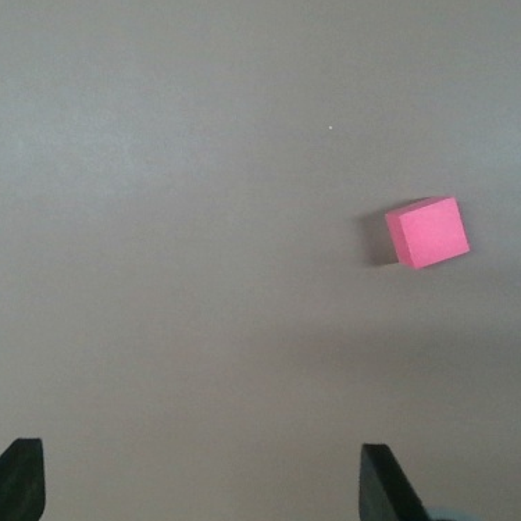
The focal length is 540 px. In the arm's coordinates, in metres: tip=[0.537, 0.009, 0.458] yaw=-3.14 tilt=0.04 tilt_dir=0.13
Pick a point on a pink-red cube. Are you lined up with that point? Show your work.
Pink-red cube: at (428, 232)
Going straight down, the gripper lands at: (245, 286)
Gap right in the picture ≈ 0.190 m
Gap up in the picture ≈ 0.060 m
Picture right, in the arm's axes = (cos(yaw), sin(yaw)) = (cos(-3.14), sin(-3.14)) = (-1.000, -0.002)
Picture up, in the arm's axes = (-sin(yaw), cos(yaw)) = (0.002, -1.000)
Move = gap right · picture right + gap up · picture up = 0.190 · (-1.000, -0.002) + 0.060 · (0.002, -1.000) = (-0.190, -0.060) m
Target = tip + move = (0.537, 0.009) + (-0.190, -0.060) = (0.347, -0.051) m
Distance to move = √((-0.190)² + (-0.060)²) = 0.199 m
Lined up (within 0.02 m)? 0.199 ≥ 0.02, so no
